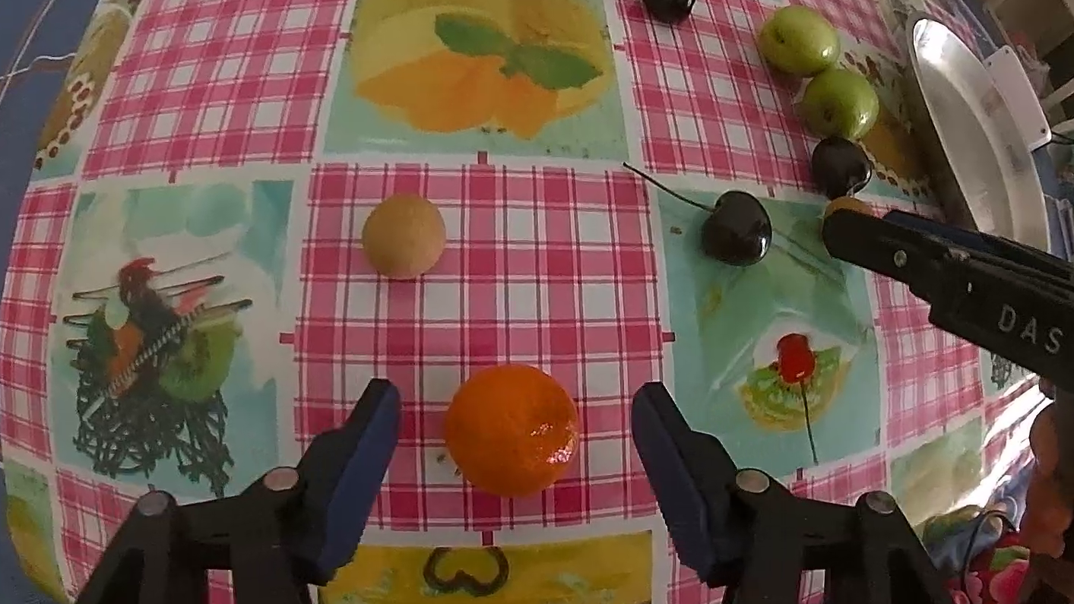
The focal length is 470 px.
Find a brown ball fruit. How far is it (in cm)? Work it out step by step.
Position in the image: (404, 228)
Edges: (366, 255), (441, 217)
Size in pixels = √((441 - 366)² + (255 - 217)²) = 84 px
True size ≈ 2.5 cm
Depth = focal length · true size / size in pixels = 470 · 2.5 / 84 = 14.0 cm
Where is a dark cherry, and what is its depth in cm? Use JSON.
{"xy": [738, 232], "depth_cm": 15.1}
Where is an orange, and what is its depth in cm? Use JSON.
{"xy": [510, 424], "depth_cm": 11.3}
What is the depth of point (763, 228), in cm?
15.2
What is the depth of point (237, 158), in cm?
15.1
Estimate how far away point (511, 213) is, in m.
0.160
